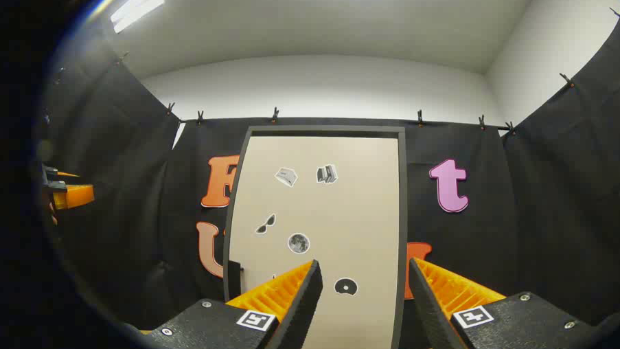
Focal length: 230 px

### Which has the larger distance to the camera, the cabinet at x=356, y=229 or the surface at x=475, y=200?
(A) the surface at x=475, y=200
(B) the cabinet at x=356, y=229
(A) the surface at x=475, y=200

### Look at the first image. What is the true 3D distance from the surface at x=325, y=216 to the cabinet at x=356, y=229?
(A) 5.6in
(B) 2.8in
(B) 2.8in

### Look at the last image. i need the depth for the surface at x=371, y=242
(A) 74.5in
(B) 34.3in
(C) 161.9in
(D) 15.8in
(D) 15.8in

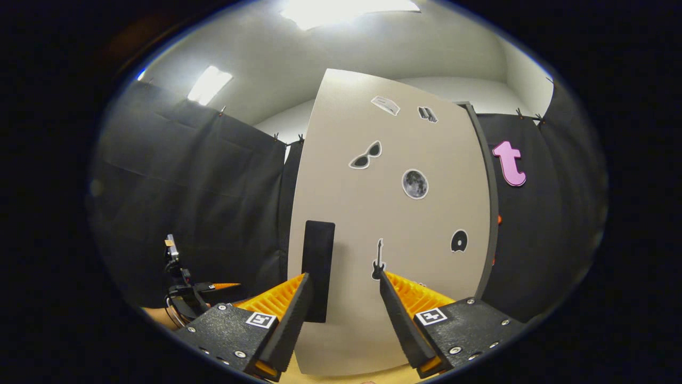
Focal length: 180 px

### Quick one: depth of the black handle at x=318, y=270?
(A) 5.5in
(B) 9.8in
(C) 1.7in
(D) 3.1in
(A) 5.5in

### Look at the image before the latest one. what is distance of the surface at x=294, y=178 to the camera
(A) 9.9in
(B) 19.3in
(B) 19.3in

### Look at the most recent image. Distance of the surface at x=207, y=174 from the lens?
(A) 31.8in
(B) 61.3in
(A) 31.8in

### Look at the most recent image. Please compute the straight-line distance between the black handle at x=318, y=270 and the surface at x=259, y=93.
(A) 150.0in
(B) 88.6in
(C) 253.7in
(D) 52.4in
(B) 88.6in

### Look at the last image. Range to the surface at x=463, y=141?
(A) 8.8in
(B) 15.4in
(A) 8.8in

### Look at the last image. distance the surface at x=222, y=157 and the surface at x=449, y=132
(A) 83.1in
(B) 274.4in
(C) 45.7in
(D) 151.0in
(C) 45.7in

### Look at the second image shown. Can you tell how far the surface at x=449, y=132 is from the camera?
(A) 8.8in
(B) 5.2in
(A) 8.8in

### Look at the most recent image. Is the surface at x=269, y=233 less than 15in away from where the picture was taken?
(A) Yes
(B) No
(B) No

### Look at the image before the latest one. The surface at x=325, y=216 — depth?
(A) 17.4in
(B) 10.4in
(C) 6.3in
(A) 17.4in

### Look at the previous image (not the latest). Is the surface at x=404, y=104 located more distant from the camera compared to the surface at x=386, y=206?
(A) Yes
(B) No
(A) Yes

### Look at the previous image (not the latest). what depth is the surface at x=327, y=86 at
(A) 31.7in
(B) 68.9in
(B) 68.9in

